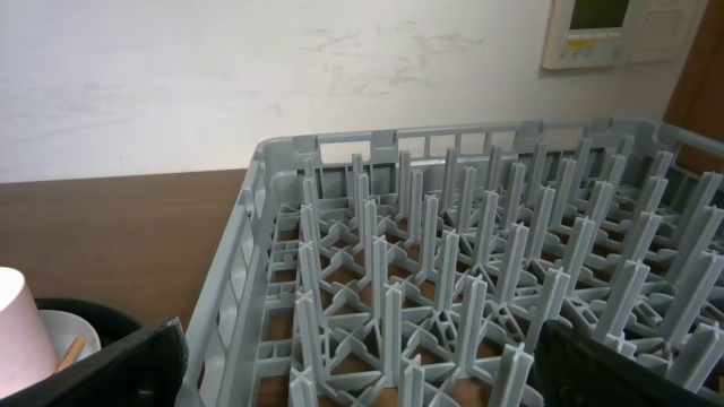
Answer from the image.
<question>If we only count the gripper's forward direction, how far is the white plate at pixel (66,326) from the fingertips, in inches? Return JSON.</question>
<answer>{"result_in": 6.0}</answer>
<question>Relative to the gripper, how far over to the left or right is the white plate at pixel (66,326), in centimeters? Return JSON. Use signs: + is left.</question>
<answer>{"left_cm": 23.8}</answer>
